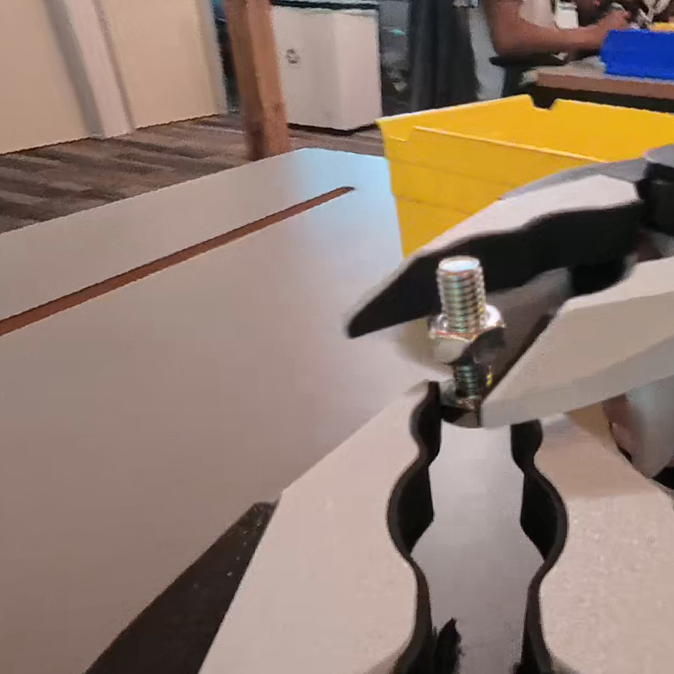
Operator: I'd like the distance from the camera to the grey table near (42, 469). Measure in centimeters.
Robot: That's 29.3 centimeters.
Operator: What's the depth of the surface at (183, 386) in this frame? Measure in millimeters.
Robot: Its depth is about 351 millimeters.
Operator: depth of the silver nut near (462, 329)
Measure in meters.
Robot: That's 0.124 meters.
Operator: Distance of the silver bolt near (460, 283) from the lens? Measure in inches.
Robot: About 4.8 inches.
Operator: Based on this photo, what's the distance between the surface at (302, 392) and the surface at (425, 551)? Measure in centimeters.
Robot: Just about 13.5 centimeters.
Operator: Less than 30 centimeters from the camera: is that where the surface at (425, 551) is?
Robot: Yes
